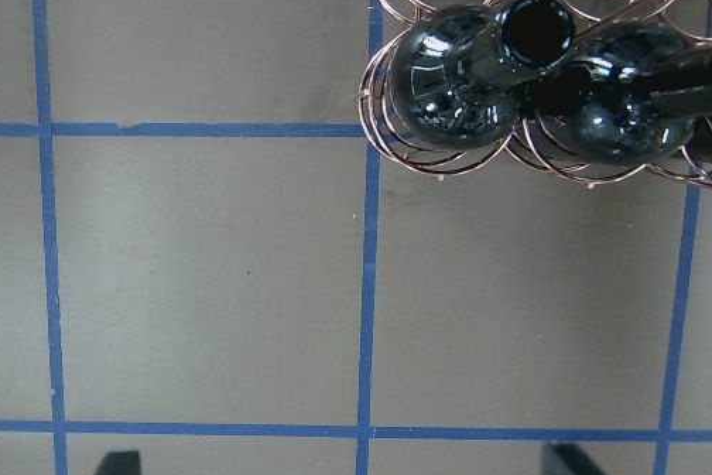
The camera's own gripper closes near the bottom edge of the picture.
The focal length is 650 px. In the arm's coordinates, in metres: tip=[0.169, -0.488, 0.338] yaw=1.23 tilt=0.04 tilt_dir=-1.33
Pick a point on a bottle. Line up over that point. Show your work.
Bottle: at (626, 102)
Spot straight below the gripper: (320, 244)
Offset right in the image ≈ 0.138 m
Offset up in the image ≈ 0.093 m
Image right, in the arm's axes = (cos(yaw), sin(yaw)) = (cos(1.23), sin(1.23)) = (0.334, 0.942)
Image up, in the arm's axes = (-sin(yaw), cos(yaw)) = (-0.942, 0.334)
Move = offset right * image right + offset up * image up = 0.138 * (0.334, 0.942) + 0.093 * (-0.942, 0.334) = (-0.042, 0.161) m
Target = tip + move = (0.169, -0.488) + (-0.042, 0.161) = (0.127, -0.327) m
Distance to move = sqrt((-0.042)^2 + 0.161^2) = 0.166 m
Lined up before the move (within 0.02 m)? 0.166 >= 0.02, so no
